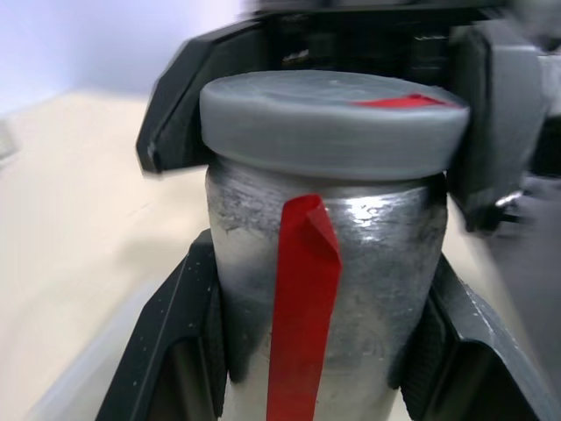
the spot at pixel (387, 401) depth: 2.9 inches
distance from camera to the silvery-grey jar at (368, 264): 2.2 inches
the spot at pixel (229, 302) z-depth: 2.6 inches
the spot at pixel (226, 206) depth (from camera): 2.4 inches
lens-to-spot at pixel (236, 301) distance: 2.6 inches
